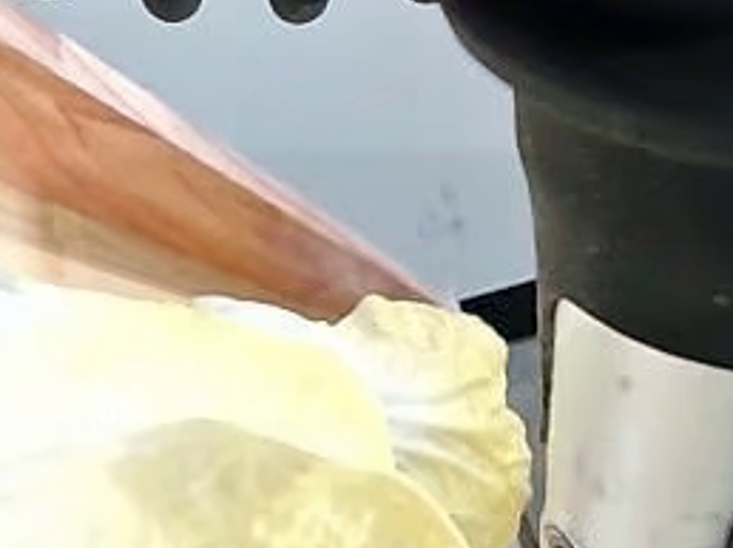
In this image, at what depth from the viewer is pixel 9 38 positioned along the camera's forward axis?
0.690 ft

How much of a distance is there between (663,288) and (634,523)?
0.126ft

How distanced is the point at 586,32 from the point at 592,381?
46mm

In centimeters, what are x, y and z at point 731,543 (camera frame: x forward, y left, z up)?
(10.8, -4.1, -3.1)

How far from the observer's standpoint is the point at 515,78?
0.072 metres

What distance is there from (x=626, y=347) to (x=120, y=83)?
21.0cm

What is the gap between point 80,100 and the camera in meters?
0.244

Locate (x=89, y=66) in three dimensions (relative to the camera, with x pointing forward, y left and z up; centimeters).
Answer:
(24.6, 8.3, 6.2)

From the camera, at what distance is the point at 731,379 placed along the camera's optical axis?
9.0cm

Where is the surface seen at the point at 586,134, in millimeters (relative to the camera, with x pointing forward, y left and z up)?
(75, -18, 12)

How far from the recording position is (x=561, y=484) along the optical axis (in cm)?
11.6

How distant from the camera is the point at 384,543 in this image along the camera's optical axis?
0.161 m

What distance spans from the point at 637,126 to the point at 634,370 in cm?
3.4

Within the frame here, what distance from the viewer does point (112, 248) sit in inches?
13.19

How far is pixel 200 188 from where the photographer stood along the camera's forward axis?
32.3cm

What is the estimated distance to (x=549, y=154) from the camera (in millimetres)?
82

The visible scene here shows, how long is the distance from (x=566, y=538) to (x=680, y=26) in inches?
3.05
